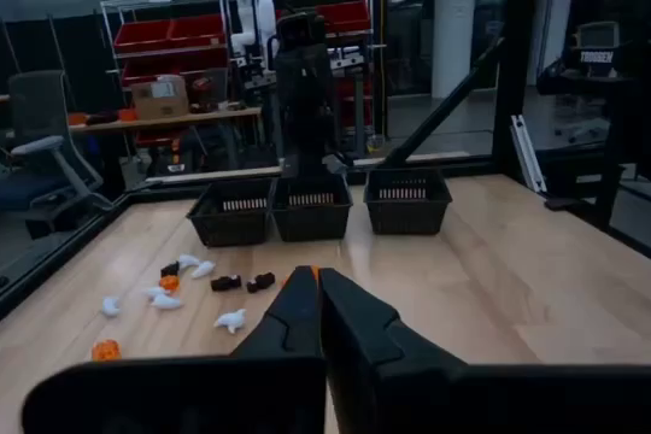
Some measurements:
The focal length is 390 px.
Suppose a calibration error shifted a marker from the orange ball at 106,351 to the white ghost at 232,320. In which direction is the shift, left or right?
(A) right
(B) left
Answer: (A)
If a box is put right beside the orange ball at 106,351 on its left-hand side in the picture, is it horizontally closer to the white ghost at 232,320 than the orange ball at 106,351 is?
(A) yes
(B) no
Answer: (B)
